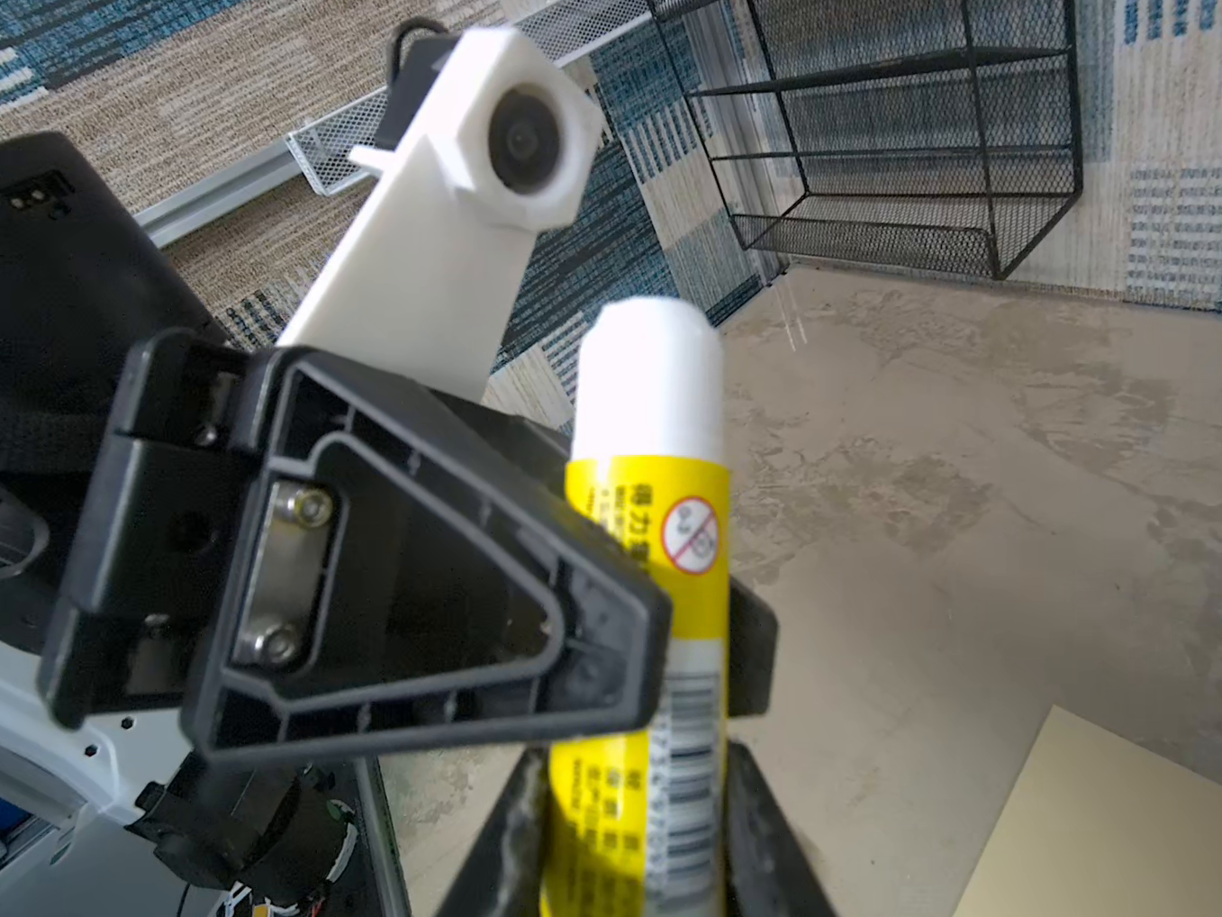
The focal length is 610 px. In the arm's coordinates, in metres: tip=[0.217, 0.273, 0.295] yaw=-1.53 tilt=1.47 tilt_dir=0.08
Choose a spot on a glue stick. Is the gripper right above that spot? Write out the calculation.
Glue stick: at (636, 789)
Spot straight below the gripper: (628, 786)
Offset right in the image ≈ 0.008 m
Offset up in the image ≈ -0.010 m
Image right, in the arm's axes = (cos(yaw), sin(yaw)) = (cos(-1.53), sin(-1.53)) = (0.041, -0.999)
Image up, in the arm's axes = (-sin(yaw), cos(yaw)) = (0.999, 0.041)
Move = offset right · image right + offset up · image up = 0.008 · (0.041, -0.999) + (-0.010) · (0.999, 0.041) = (-0.010, -0.008) m
Goal = tip + move = (0.217, 0.273) + (-0.010, -0.008) = (0.207, 0.265) m
Distance to move = √((-0.010)² + (-0.008)²) = 0.013 m
Lined up (within 0.02 m)? 0.013 < 0.02, so yes
